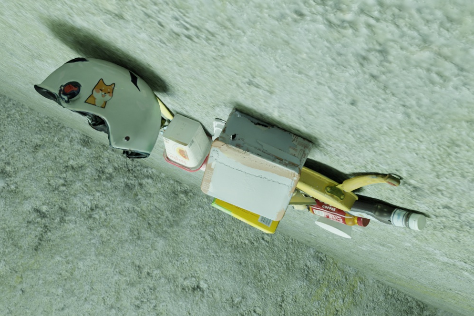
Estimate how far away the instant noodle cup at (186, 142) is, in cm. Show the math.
Edge pixels: (164, 130), (208, 154)
True size ≈ 13.0 cm
Apparent size = √((208 − 164)² + (154 − 130)²) = 50 px
Focal length ≈ 440 px
Depth = focal length × true size ÷ apparent size = 440 × 13.0 ÷ 50 = 114.4 cm
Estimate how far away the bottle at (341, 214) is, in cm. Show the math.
Edge pixels: (310, 205), (365, 226)
True size ≈ 16.4 cm
Apparent size = √((365 − 310)² + (226 − 205)²) = 59 px
Depth = focal length × true size ÷ apparent size = 440 × 16.4 ÷ 59 = 122.3 cm
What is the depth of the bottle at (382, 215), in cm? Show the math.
Edge pixels: (353, 204), (425, 223)
True size ≈ 17.4 cm
Apparent size = √((425 − 353)² + (223 − 204)²) = 74 px
Depth = focal length × true size ÷ apparent size = 440 × 17.4 ÷ 74 = 103.5 cm
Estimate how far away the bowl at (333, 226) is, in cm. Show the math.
Edge pixels: (315, 221), (351, 233)
True size ≈ 11.7 cm
Apparent size = √((351 − 315)² + (233 − 221)²) = 38 px
Depth = focal length × true size ÷ apparent size = 440 × 11.7 ÷ 38 = 135.5 cm
